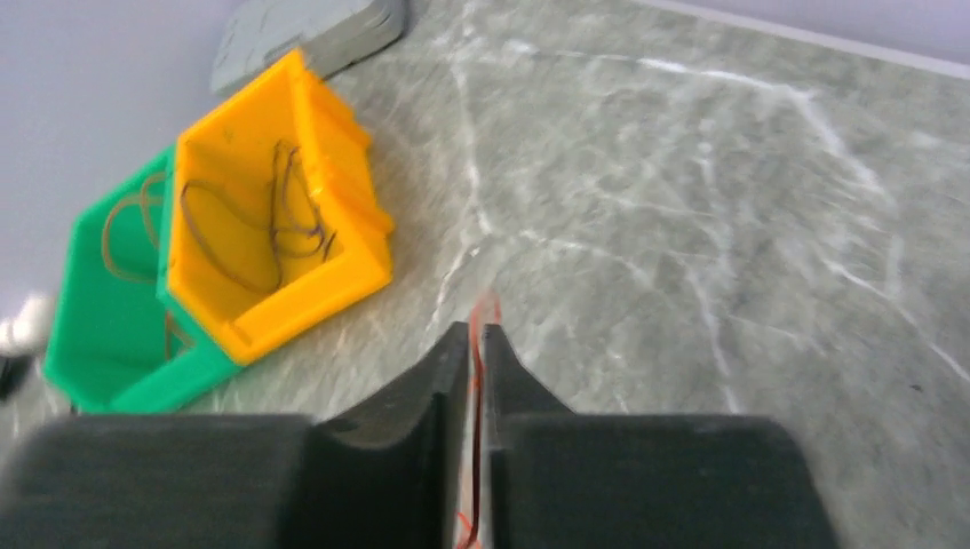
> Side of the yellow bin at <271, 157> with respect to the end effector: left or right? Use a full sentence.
Compared with the jaws, the yellow bin at <271, 157> is off to the left.
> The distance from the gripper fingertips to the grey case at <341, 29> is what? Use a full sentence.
The separation between the fingertips and the grey case at <341, 29> measures 14.4 in.
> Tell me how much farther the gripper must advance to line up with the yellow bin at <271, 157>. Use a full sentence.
Along the tool axis, the yellow bin at <271, 157> sits beyond the tool tip by 9.6 in.
